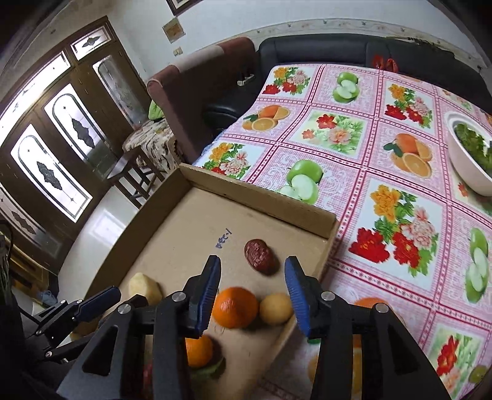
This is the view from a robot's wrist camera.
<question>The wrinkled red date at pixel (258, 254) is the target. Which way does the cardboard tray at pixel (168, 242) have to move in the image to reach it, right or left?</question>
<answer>right</answer>
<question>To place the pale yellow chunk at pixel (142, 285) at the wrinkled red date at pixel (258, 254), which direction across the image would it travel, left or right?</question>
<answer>right</answer>
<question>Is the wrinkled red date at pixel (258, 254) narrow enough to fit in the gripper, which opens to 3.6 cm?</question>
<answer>yes</answer>
